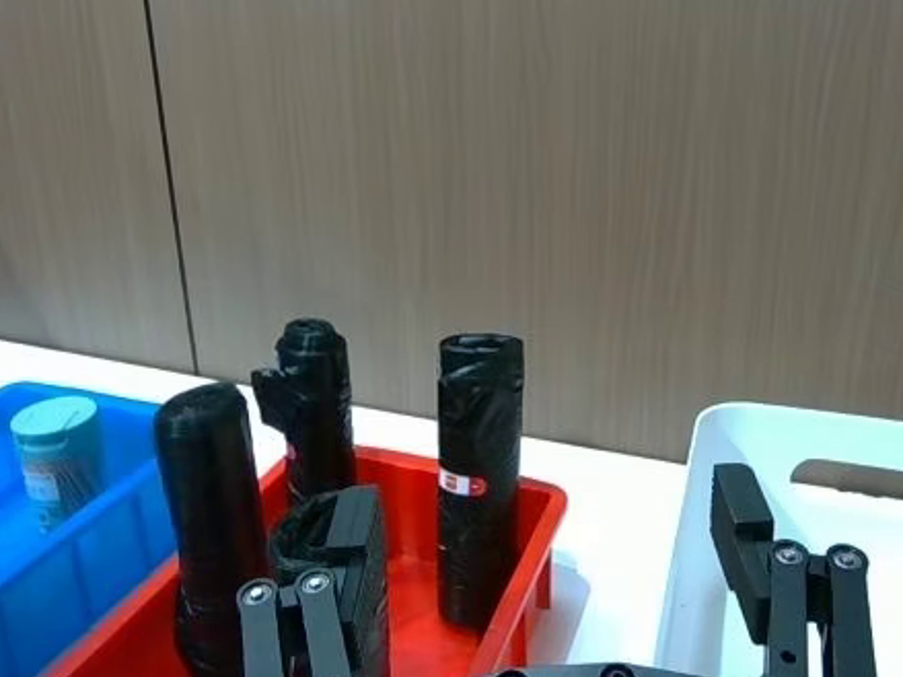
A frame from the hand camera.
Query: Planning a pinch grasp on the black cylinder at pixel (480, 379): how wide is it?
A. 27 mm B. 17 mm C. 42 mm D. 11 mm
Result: C. 42 mm
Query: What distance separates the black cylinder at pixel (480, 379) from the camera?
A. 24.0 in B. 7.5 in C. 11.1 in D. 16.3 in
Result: D. 16.3 in
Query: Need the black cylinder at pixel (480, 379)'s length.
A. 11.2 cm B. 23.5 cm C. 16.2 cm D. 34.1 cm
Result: C. 16.2 cm
